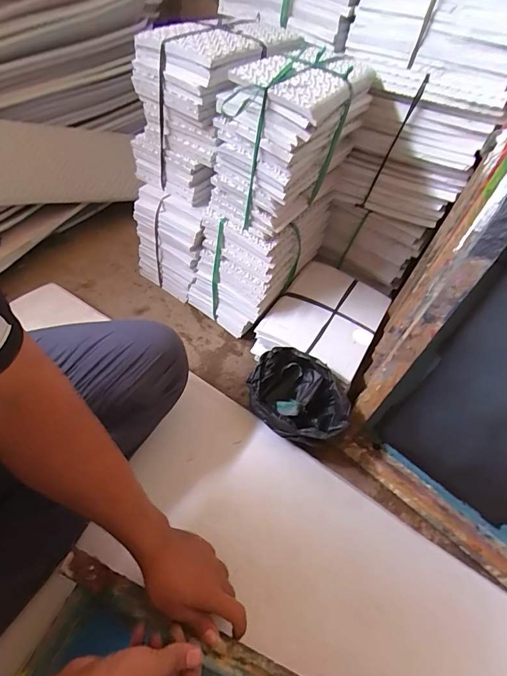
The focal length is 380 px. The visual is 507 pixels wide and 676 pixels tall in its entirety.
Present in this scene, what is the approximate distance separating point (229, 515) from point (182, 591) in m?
0.148

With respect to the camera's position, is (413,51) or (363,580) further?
(413,51)

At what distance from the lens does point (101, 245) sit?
0.898 meters

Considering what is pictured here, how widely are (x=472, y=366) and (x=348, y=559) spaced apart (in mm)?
331

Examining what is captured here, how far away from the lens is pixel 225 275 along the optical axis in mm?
737

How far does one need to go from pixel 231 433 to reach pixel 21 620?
0.363 meters

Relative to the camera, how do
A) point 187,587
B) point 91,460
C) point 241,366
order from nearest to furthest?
point 91,460, point 187,587, point 241,366

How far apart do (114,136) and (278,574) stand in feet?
3.255

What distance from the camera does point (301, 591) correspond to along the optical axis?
0.522m

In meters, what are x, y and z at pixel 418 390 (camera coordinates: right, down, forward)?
(0.263, 0.084, 0.627)

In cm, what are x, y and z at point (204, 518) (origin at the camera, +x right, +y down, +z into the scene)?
(-7.4, 26.5, 56.3)

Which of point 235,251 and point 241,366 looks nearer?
point 235,251

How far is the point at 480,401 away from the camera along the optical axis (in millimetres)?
583

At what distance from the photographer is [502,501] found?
60.3cm

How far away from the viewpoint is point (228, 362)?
2.571 feet

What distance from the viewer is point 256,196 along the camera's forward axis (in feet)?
2.044

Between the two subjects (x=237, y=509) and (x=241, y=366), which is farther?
(x=241, y=366)

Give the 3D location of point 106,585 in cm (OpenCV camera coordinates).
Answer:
(-17.8, 29.9, 45.8)

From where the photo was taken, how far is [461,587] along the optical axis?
1.812 feet

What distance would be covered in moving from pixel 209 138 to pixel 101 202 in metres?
0.419

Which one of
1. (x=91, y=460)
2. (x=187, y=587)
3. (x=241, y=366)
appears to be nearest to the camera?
(x=91, y=460)

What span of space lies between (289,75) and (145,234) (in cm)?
40.6

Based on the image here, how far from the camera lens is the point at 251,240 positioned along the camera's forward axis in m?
0.676
